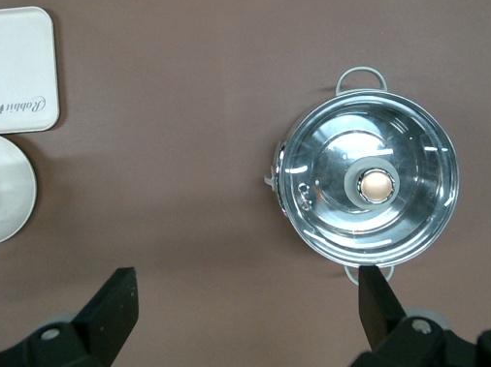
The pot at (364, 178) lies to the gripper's right.
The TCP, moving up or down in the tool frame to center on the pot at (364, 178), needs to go 0.03 meters down.
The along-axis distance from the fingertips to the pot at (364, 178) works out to 0.31 meters.
